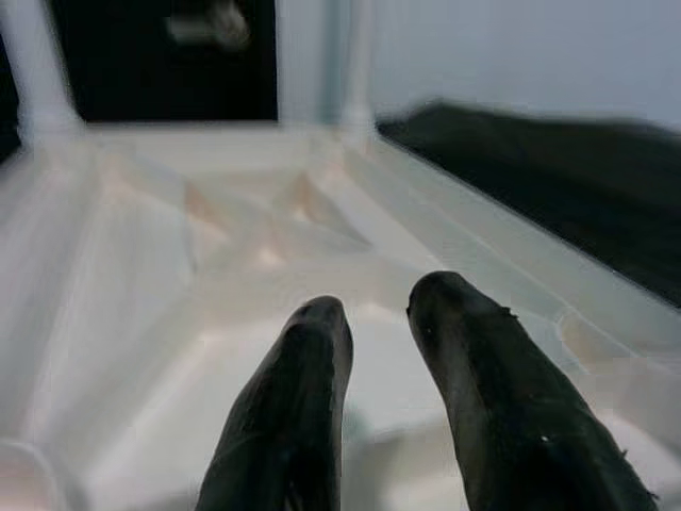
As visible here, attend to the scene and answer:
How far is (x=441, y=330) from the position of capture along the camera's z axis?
8.4 cm

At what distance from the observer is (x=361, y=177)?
44.6 cm

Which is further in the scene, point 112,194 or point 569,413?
point 112,194

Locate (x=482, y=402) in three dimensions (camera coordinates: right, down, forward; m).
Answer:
(0.020, 0.022, 0.064)

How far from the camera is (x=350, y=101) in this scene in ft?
1.716

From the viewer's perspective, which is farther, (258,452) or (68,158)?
(68,158)

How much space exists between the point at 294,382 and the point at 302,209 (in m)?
0.353

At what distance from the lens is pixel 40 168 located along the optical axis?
36.8 cm

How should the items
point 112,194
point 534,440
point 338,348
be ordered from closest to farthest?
1. point 534,440
2. point 338,348
3. point 112,194

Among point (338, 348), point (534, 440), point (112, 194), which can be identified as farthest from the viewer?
point (112, 194)

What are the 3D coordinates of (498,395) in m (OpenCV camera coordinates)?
(0.022, 0.020, 0.062)

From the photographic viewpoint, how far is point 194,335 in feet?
0.679

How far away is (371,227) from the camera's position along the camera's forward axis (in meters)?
0.350

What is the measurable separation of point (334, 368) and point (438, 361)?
23 mm

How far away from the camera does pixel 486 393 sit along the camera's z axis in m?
0.064

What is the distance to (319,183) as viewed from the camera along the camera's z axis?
1.419 ft

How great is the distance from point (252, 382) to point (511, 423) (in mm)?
39

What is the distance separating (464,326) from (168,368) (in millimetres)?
153

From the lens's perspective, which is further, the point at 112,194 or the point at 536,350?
the point at 112,194

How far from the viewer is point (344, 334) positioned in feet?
0.294

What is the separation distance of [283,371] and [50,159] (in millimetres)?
420

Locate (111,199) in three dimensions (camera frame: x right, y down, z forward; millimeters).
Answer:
(-199, -47, 365)
